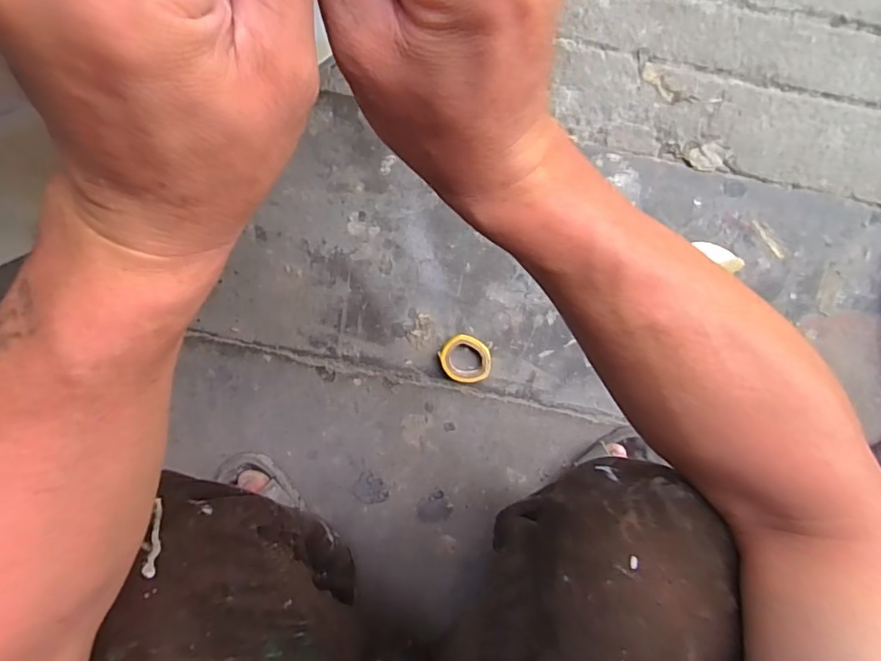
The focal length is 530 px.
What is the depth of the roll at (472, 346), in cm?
60.4
